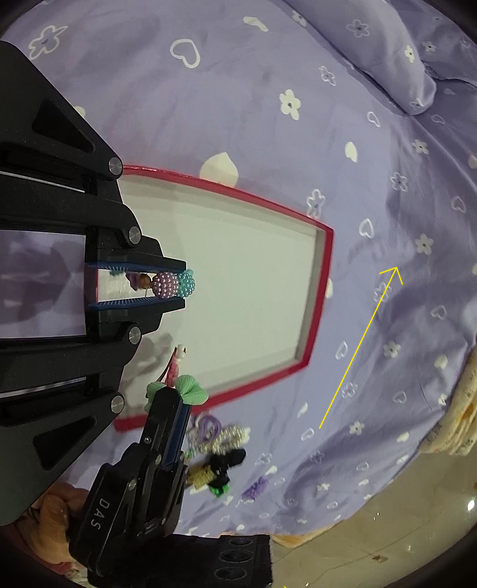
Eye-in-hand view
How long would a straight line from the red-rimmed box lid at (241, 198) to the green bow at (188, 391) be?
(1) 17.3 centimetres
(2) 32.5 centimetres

(1) 17.3 centimetres

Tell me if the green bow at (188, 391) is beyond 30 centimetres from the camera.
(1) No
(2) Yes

(1) No

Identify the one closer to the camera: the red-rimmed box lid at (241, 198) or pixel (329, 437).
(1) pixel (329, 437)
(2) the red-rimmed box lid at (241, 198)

(2) the red-rimmed box lid at (241, 198)

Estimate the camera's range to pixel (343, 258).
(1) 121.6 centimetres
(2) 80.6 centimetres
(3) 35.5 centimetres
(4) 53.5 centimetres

(3) 35.5 centimetres

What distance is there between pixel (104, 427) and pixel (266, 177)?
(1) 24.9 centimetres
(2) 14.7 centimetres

(1) 24.9 centimetres

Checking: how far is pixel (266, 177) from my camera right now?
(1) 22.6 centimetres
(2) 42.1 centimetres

(1) 22.6 centimetres

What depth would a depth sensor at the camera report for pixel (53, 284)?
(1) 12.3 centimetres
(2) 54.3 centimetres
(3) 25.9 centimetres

(1) 12.3 centimetres

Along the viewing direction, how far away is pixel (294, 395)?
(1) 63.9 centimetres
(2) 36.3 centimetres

(2) 36.3 centimetres

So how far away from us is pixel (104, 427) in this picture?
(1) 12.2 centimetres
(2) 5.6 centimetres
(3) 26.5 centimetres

(2) 5.6 centimetres

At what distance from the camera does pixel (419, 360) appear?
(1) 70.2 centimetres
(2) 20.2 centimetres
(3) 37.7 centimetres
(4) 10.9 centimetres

(3) 37.7 centimetres

